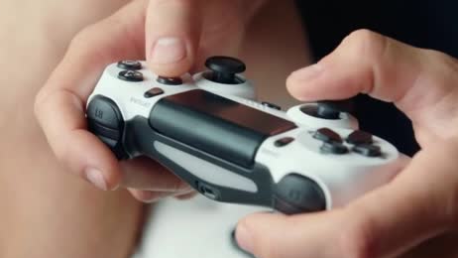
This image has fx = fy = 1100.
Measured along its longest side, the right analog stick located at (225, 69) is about two centimetres.
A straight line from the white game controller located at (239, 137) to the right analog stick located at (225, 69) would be seven centimetres long.
